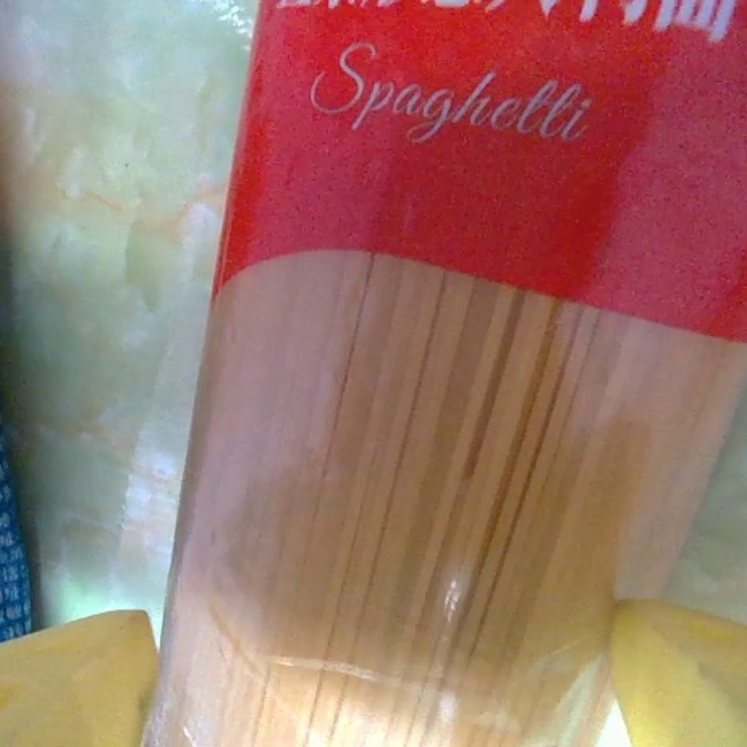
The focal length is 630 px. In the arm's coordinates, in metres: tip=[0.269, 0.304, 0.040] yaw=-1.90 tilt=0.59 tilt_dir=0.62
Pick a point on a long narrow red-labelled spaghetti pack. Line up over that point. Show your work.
Long narrow red-labelled spaghetti pack: at (519, 217)
Spot straight below the gripper: (383, 635)
Gap right in the image: about 0.021 m
Gap up in the image: about 0.058 m
Image right, in the arm's axes = (cos(yaw), sin(yaw)) = (cos(-1.90), sin(-1.90)) = (-0.323, -0.946)
Image up, in the arm's axes = (-sin(yaw), cos(yaw)) = (0.946, -0.323)
Move = gap right * image right + gap up * image up = 0.021 * (-0.323, -0.946) + 0.058 * (0.946, -0.323) = (0.048, -0.039) m
Goal = tip + move = (0.269, 0.304) + (0.048, -0.039) = (0.317, 0.265) m
Distance to move = sqrt(0.048^2 + (-0.039)^2) = 0.062 m
Lined up before the move (within 0.02 m)? 0.062 >= 0.02, so no
